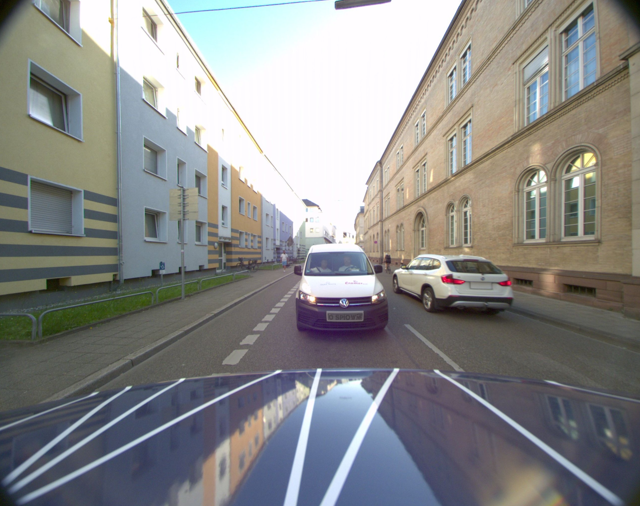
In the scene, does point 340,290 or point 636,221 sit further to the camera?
point 636,221

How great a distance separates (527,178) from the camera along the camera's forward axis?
8.35 m

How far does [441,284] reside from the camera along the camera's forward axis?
17.7ft

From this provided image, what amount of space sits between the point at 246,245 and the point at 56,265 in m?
13.8

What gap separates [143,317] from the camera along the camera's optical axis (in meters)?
5.68

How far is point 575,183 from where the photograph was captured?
6906 mm

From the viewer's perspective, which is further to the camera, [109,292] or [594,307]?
[109,292]

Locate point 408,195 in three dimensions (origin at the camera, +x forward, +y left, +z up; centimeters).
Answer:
(2081, -808, 522)

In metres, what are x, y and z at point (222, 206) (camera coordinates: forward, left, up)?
(15.64, 6.71, 3.15)

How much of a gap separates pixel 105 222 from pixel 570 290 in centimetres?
1465

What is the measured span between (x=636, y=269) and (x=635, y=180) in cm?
193

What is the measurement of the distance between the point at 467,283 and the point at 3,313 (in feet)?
33.4

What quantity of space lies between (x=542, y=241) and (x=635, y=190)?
11.0 ft

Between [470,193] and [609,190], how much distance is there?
19.4ft

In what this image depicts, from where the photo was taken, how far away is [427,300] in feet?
19.4

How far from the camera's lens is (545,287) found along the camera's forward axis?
7360 mm

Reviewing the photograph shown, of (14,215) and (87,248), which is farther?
(87,248)

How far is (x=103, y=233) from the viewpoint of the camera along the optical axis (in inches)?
289

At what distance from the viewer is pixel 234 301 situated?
308 inches

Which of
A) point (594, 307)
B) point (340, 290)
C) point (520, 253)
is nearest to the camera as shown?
point (340, 290)

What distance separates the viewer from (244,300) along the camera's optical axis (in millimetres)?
7924

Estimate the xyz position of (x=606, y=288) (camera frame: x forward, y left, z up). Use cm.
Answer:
(577, -726, -89)

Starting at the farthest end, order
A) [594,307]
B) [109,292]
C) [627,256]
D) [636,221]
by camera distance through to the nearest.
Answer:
[109,292] → [594,307] → [627,256] → [636,221]
